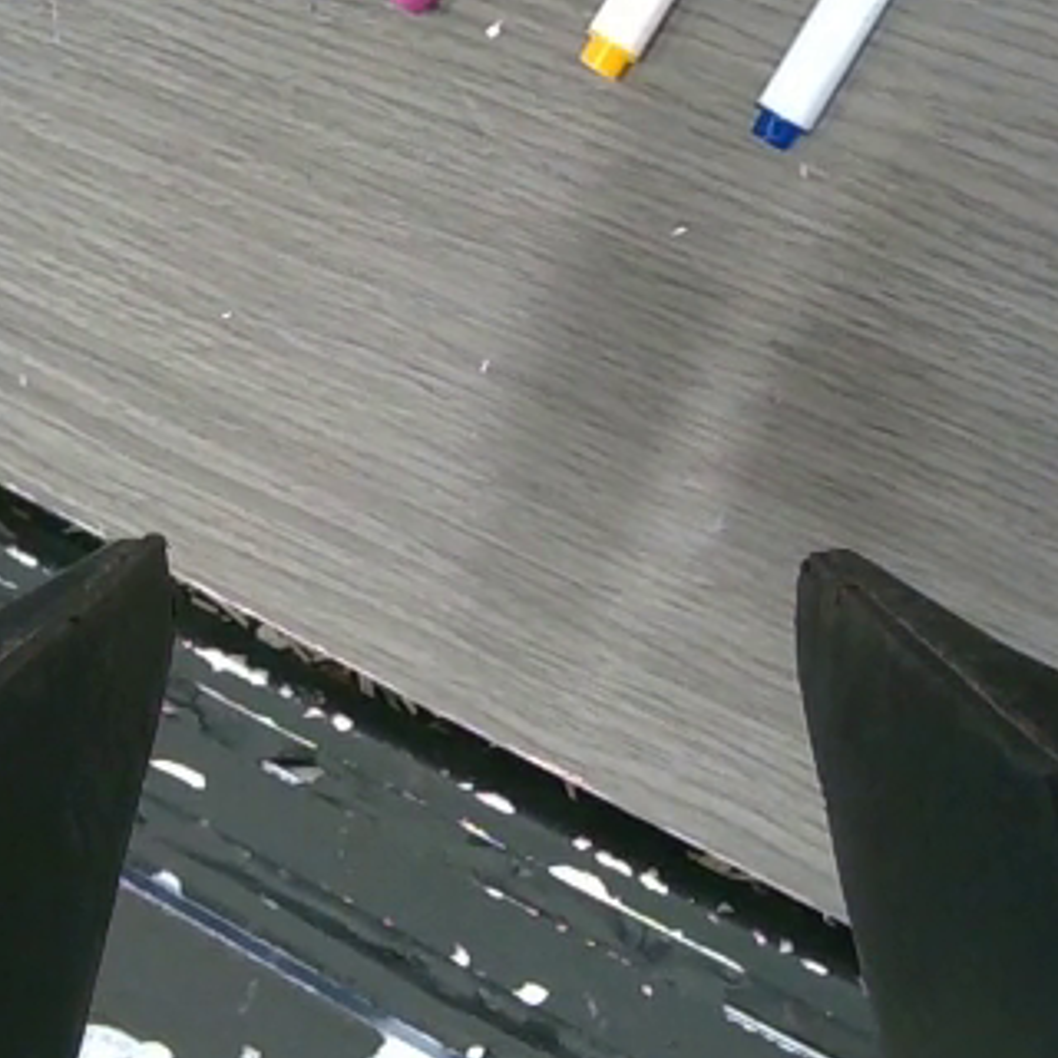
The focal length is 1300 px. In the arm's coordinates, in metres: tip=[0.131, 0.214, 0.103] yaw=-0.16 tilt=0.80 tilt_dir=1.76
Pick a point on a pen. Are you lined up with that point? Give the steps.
Pen: at (805, 87)
Going straight down, the gripper lands at: (659, 445)
Error right in the picture ~ 0.025 m
Error up in the picture ~ 0.062 m
Picture right, in the arm's axes = (cos(yaw), sin(yaw)) = (cos(-0.16), sin(-0.16)) = (0.987, -0.159)
Picture up, in the arm's axes = (-sin(yaw), cos(yaw)) = (0.159, 0.987)
Move = error right * picture right + error up * picture up = 0.025 * (0.987, -0.159) + 0.062 * (0.159, 0.987) = (0.035, 0.057) m
Target = tip + move = (0.131, 0.214) + (0.035, 0.057) = (0.166, 0.271) m
Length of the move = sqrt(0.035**2 + 0.057**2) = 0.067 m
Lined up (within 0.02 m)? 0.067 >= 0.02, so no
